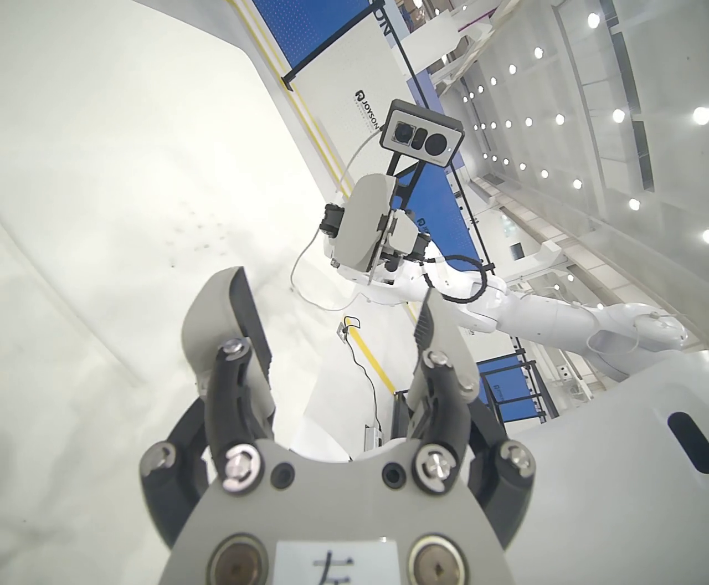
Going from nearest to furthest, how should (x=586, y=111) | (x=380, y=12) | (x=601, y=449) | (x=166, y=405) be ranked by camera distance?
(x=166, y=405)
(x=601, y=449)
(x=380, y=12)
(x=586, y=111)

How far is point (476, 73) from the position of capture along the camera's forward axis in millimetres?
9088

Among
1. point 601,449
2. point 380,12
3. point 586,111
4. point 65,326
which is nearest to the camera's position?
point 65,326

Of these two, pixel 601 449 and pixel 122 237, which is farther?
pixel 601 449

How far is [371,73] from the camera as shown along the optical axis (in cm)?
231.3

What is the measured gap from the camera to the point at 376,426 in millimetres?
1932

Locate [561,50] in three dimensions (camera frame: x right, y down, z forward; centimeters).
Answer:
(568.1, -633.4, 617.9)

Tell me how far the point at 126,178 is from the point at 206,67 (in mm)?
308

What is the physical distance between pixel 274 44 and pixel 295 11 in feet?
1.018

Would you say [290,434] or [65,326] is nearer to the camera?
[65,326]

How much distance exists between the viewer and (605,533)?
24.3 centimetres

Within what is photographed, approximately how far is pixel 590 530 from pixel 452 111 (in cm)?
1280.7

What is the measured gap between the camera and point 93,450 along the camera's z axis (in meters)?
0.171

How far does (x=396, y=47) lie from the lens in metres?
2.227

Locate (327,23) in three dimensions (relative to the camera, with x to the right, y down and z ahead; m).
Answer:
(-0.148, -2.322, 2.149)

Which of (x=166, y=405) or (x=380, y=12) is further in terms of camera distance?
(x=380, y=12)

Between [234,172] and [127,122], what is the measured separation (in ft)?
0.488

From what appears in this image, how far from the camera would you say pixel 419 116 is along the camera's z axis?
8.50 inches

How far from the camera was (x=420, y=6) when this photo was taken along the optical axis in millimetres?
9115

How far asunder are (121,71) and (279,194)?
26.8 centimetres

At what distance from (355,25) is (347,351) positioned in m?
2.710

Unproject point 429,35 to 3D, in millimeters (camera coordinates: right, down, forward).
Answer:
(2551, -7737, 7495)

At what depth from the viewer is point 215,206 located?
34.3 cm
